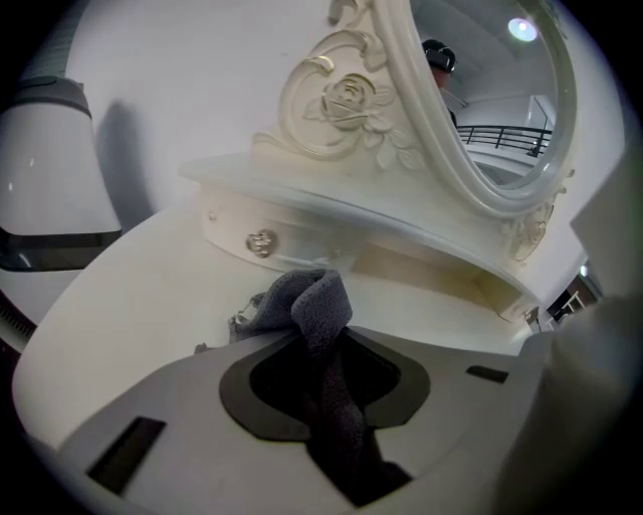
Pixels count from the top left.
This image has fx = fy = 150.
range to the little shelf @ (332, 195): 0.10 m.
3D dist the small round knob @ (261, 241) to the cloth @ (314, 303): 0.07 m.
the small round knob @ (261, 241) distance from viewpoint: 0.12 m.
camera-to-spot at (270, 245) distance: 0.12 m.
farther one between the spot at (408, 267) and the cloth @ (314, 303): The spot at (408, 267).
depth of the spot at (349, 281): 0.17 m.
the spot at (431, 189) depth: 0.19 m.
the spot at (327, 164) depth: 0.19 m.
